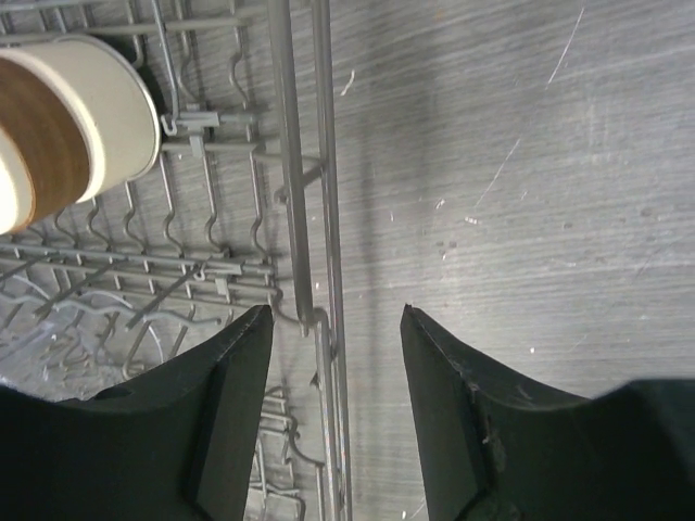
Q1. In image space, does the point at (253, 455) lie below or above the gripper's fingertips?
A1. below

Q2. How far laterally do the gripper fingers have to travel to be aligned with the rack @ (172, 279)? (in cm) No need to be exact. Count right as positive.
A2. -11

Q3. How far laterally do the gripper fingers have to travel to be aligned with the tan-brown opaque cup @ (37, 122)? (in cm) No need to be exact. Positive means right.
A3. -12

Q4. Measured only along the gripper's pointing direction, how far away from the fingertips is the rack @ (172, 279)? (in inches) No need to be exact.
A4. 4

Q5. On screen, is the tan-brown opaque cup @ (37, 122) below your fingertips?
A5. no

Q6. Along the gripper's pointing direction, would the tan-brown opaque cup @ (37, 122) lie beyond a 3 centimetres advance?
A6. yes

